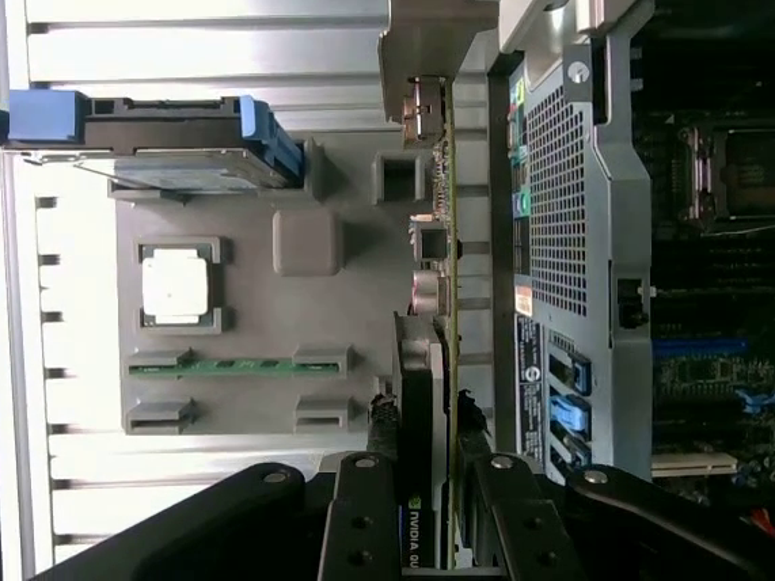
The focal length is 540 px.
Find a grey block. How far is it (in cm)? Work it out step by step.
Location: (308, 240)
Opposite edges: (273, 241), (341, 241)
Size in the image = 341 - 273 = 68 px
True size ~ 2.9 cm
Distance = focal length * true size / size in the image = 540 * 2.9 / 68 = 23.0 cm
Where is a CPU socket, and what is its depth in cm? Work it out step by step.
Location: (748, 166)
Opposite edges: (746, 117), (746, 230)
Size in the image = 230 - 117 = 113 px
True size ~ 7.7 cm
Distance = focal length * true size / size in the image = 540 * 7.7 / 113 = 36.8 cm
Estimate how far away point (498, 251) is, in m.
0.364
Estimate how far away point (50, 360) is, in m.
0.374
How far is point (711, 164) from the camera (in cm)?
35.9
